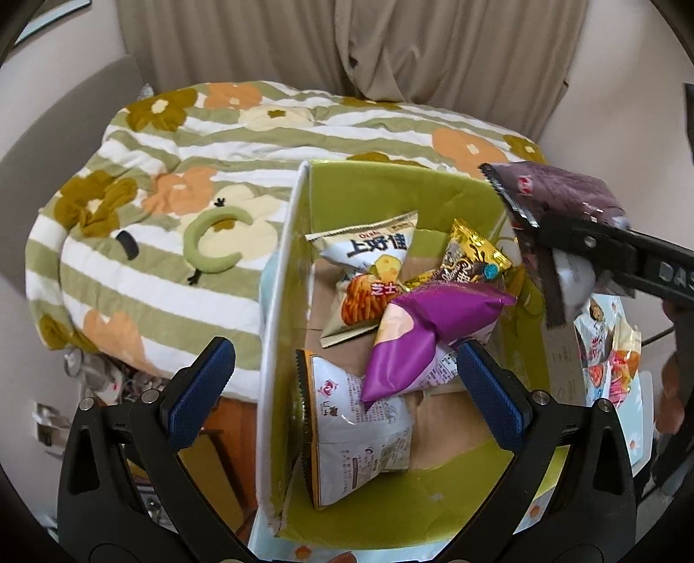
**Question:** What's the z-distance of the spot at pixel x=478, y=99 from the camera (m)? No need to be exact.
**Answer:** approximately 1.03 metres

**Question:** What depth does the camera see the spot at pixel x=213, y=260 at (m)? No need to be exact.
**Answer:** approximately 0.53 metres

**Question:** Could you estimate how far the spot at pixel x=226, y=123 is from the camera (m)? No need to be exact.
**Answer:** approximately 0.75 metres

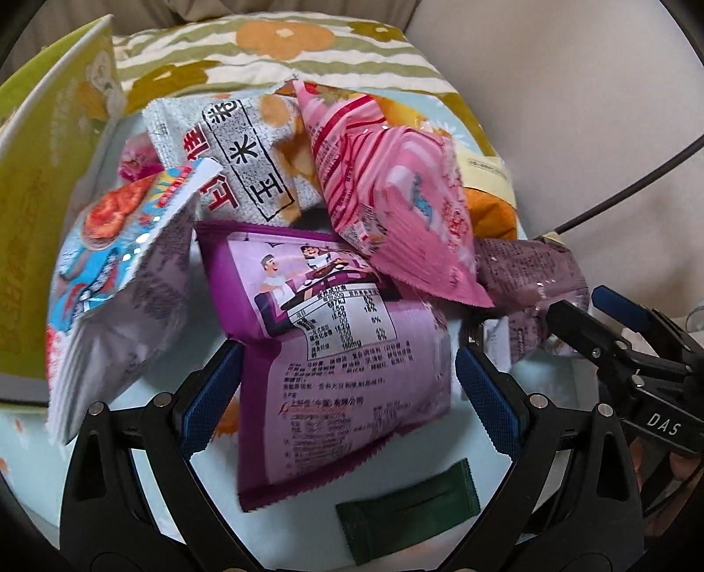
**Question:** What's the z-distance of the spot at pixel x=555, y=113 from the camera (m)? No need to be exact.
**Answer:** approximately 0.46 metres

**Question:** What depth does the camera see the spot at pixel x=265, y=135 at (m)? No need to be exact.
**Answer:** approximately 0.11 metres

**Question:** Could you estimate how far the spot at pixel x=449, y=489 is from the camera (m)? No need to be exact.
**Answer:** approximately 0.13 metres

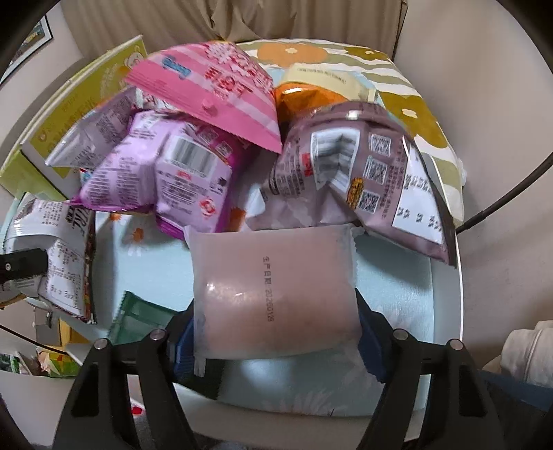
**Question:** What's the z-distance of the spot at pixel x=132, y=166 from the camera (m)? No need to be exact.
**Answer:** approximately 0.10 metres

**Question:** What depth does the camera see the spot at pixel x=418, y=268 at (m)? No need to be exact.
**Answer:** approximately 0.11 metres

**Question:** Could you estimate how far the spot at pixel x=363, y=217 is from the camera (m)? No need to be exact.
**Answer:** approximately 0.09 metres

